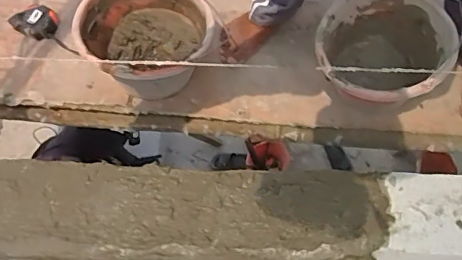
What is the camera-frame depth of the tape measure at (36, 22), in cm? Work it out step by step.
Edges: (7, 21), (59, 21)
Real size across the line of sight: about 11.3 cm
Size in the image = 59 - 7 = 52 px
Focal length: about 460 px
Depth = focal length * real size / size in the image = 460 * 11.3 / 52 = 100.0 cm
